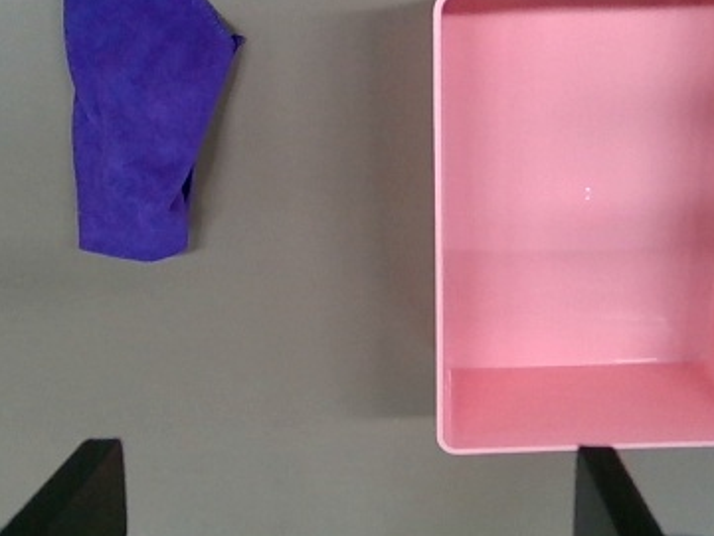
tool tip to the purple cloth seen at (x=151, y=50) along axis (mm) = 390
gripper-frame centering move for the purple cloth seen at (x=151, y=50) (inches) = 6.6 to the left; 4.2 up
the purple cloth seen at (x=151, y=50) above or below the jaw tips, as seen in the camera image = above
